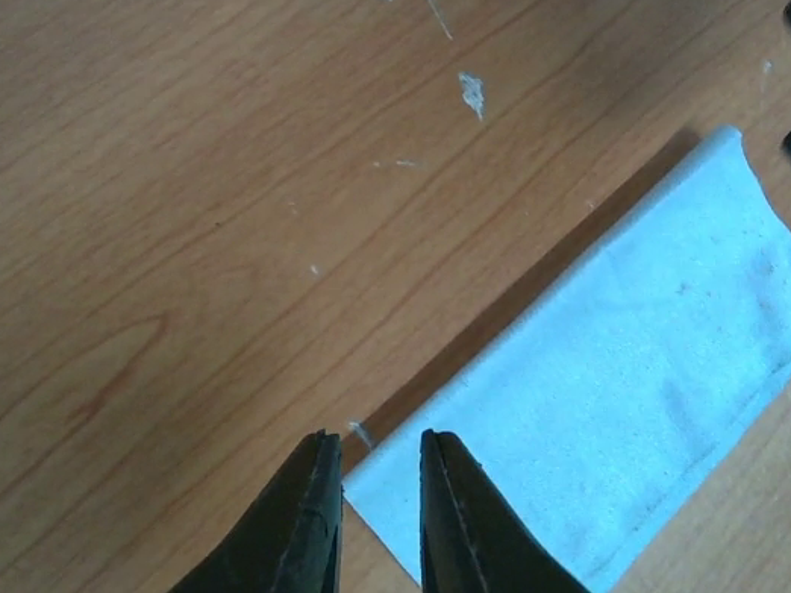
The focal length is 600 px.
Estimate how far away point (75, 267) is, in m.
0.139
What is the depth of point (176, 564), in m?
0.132
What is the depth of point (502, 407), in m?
0.148
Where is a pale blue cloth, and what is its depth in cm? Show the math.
Location: (600, 408)
Edges: (531, 306), (697, 485)
Apparent size = √((697 - 531)² + (485 - 306)²) = 244 px
Physical size ≈ 6.4 cm
Distance = focal length · physical size / apparent size = 600 · 6.4 / 244 = 15.7 cm
